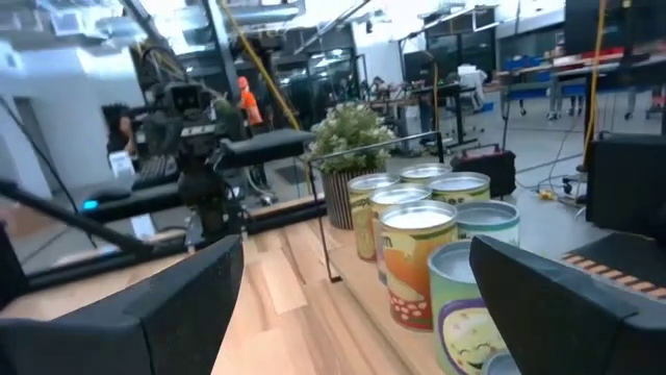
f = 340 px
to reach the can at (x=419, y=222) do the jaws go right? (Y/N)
Y

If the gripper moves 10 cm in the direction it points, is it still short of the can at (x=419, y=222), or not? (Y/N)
Y

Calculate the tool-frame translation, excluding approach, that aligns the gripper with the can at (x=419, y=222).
6.2 cm to the right and 7.0 cm down

